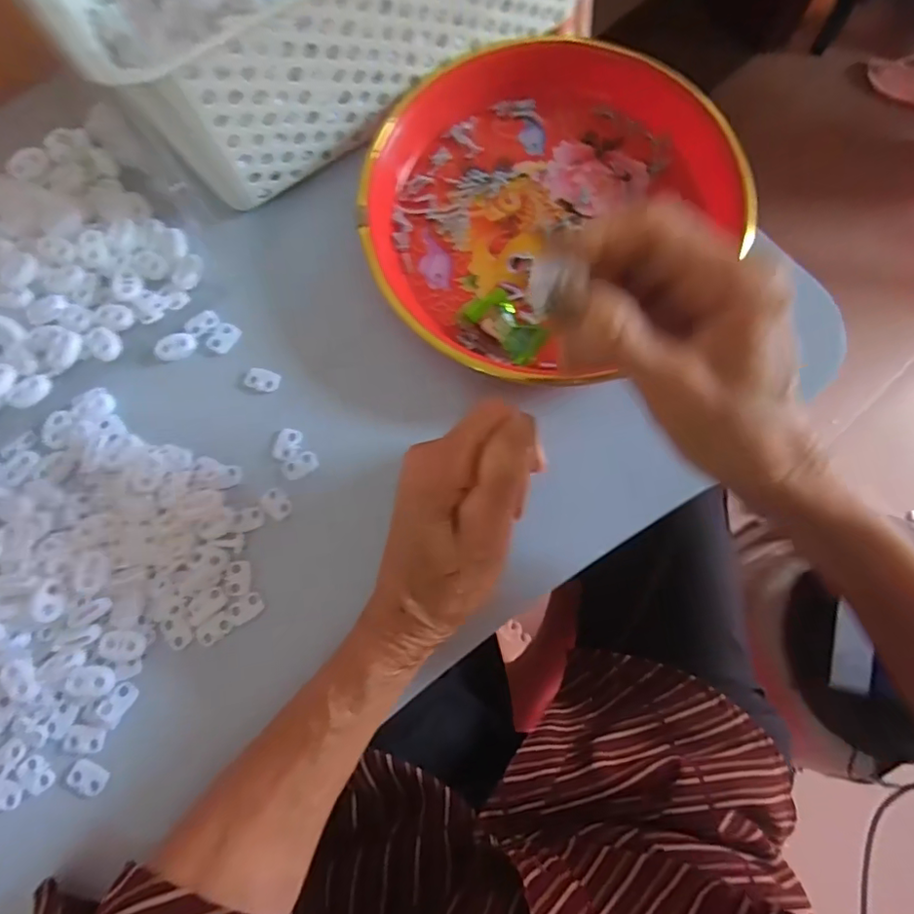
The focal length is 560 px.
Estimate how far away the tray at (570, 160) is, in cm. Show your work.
Opposite edges: (357, 210), (756, 210)
True size ≈ 23.6 cm
Apparent size = 756 − 357 = 399 px
Distance = focal length × true size / apparent size = 560 × 23.6 / 399 = 33.1 cm
